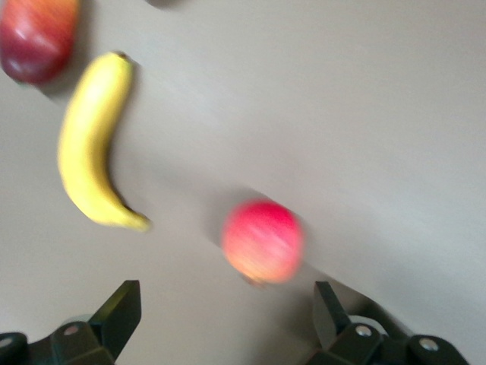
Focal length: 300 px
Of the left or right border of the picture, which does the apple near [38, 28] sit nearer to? left
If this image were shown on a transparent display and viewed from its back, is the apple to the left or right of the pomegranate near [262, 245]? right
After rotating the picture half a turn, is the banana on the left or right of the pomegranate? right
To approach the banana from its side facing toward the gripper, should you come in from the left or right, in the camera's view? right
